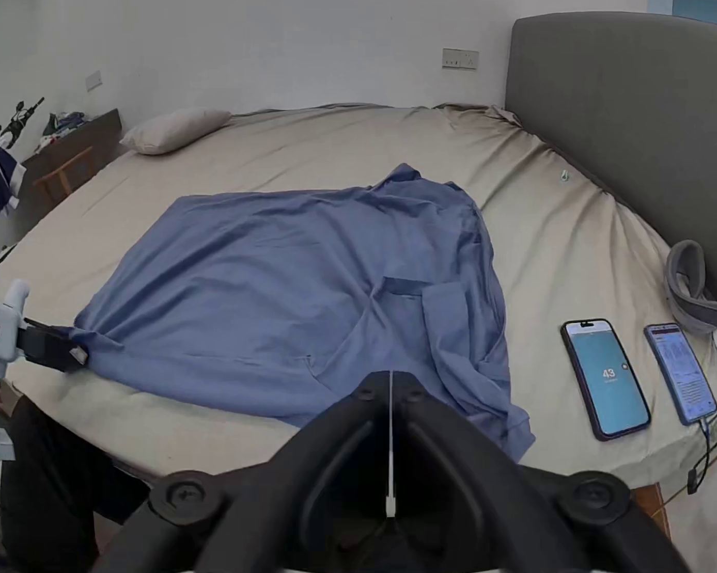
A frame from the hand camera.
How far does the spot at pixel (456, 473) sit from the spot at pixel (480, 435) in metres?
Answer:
It's about 0.014 m.
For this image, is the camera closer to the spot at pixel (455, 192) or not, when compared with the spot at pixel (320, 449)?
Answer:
no
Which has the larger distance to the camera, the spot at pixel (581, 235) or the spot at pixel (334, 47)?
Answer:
It would be the spot at pixel (334, 47).
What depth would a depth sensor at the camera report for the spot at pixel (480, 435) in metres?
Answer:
The camera is 0.068 m from the spot at pixel (480, 435).
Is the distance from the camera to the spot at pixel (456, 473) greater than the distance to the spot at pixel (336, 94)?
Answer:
no
